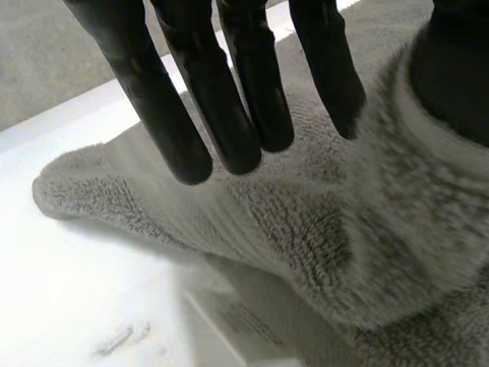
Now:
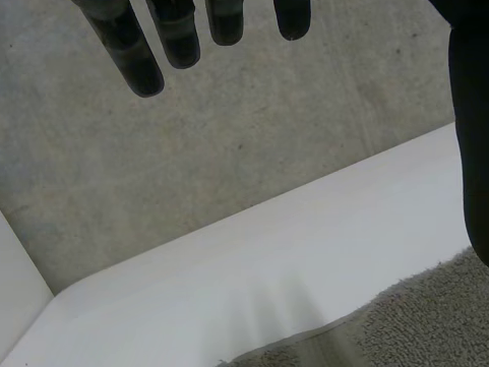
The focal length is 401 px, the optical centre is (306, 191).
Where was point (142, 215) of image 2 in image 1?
[49, 64]
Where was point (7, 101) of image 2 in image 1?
out of view
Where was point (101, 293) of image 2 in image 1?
[15, 141]
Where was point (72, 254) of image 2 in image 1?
out of view
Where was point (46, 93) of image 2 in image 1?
out of view
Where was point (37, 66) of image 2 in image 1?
out of view
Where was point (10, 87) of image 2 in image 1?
out of view
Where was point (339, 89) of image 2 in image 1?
out of view
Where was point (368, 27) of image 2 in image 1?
out of view
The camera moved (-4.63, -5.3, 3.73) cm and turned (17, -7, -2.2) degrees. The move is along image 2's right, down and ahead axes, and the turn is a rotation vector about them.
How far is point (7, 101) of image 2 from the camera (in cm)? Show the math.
In image 1: out of view, so can't triangulate
Estimated depth: about 55.5 cm
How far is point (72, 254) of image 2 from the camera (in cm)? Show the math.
In image 1: out of view, so can't triangulate
Estimated depth: about 61.8 cm
